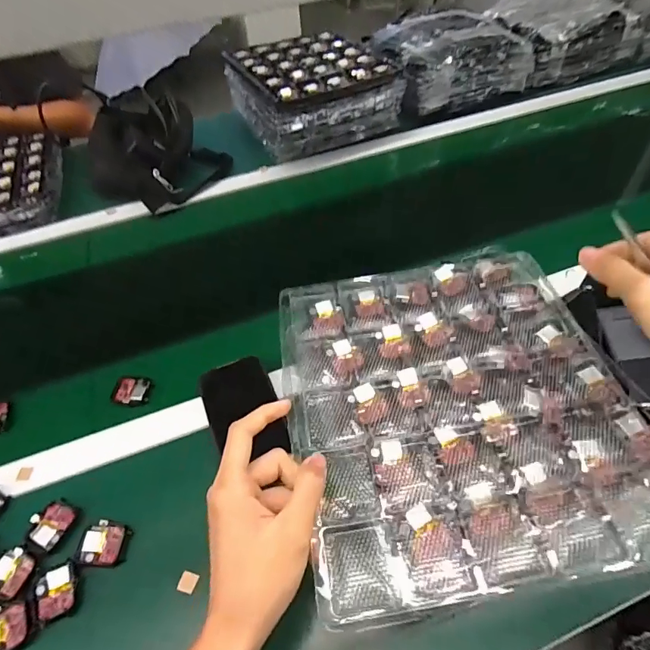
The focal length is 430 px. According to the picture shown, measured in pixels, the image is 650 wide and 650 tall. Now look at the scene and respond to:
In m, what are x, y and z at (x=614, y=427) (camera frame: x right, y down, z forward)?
(0.240, 0.085, 0.358)

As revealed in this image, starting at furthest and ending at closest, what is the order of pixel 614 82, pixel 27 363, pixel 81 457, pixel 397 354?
pixel 614 82, pixel 27 363, pixel 81 457, pixel 397 354

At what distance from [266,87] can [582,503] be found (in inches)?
30.24

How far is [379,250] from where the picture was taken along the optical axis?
3.136 feet

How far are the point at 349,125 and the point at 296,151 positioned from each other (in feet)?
0.386

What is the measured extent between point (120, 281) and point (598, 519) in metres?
0.707

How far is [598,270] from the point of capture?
333 mm

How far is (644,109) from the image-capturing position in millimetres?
1130

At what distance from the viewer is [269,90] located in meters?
0.762

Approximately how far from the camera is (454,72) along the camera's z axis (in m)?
0.848

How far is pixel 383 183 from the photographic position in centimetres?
91.8

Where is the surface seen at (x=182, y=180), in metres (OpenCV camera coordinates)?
(-0.262, -0.265, 0.791)

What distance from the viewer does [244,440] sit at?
0.319m

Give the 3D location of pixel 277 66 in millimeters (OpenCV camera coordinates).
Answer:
(-90, -493, 821)

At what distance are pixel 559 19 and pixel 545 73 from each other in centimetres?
10.8

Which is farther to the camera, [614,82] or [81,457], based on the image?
[614,82]

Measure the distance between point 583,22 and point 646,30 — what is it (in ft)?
0.632

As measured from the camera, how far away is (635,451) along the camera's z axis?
333 mm

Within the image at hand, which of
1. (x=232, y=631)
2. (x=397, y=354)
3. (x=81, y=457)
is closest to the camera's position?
(x=232, y=631)

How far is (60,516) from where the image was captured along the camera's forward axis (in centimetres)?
42.7

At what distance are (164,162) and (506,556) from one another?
0.792m

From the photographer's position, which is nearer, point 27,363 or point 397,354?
point 397,354
